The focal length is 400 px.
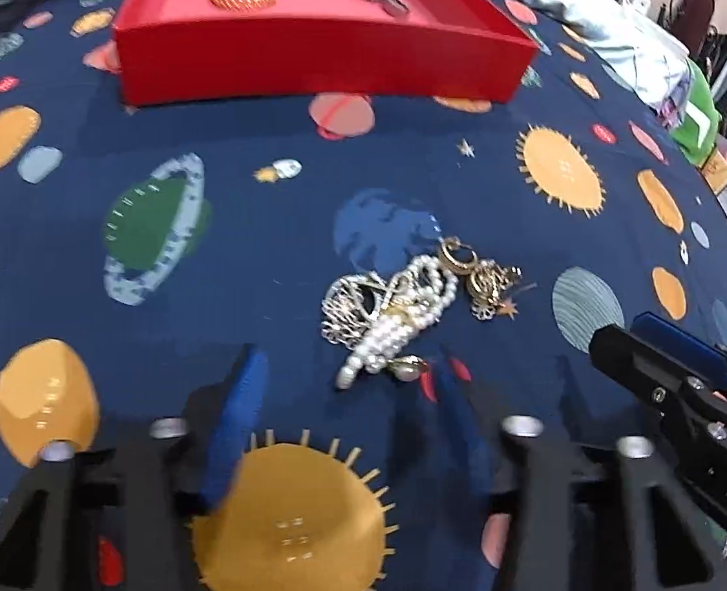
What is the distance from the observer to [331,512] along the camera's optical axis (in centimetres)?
11.4

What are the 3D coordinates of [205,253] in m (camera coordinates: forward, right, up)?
(0.145, -0.061, 0.015)

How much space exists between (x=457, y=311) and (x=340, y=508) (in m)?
0.09

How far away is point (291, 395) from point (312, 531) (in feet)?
0.15

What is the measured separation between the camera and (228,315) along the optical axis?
0.446 feet

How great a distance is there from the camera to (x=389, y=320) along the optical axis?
0.435 feet

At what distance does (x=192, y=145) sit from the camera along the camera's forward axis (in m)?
0.17

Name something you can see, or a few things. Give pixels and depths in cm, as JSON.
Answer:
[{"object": "shallow red cardboard tray", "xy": [318, 53], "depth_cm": 17.3}, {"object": "navy planet-print bedspread", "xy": [163, 137], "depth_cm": 16.5}]

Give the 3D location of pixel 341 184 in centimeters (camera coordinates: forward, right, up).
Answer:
(17.5, -1.0, 5.0)

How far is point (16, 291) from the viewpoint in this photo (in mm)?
115

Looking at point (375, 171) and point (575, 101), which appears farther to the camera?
point (575, 101)

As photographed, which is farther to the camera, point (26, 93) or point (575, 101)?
point (575, 101)

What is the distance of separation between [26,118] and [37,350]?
0.497 ft

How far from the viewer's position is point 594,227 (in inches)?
7.96

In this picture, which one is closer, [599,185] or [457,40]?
[457,40]

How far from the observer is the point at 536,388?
150 millimetres

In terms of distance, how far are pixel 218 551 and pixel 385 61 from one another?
231 mm

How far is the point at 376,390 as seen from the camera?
13.6 centimetres
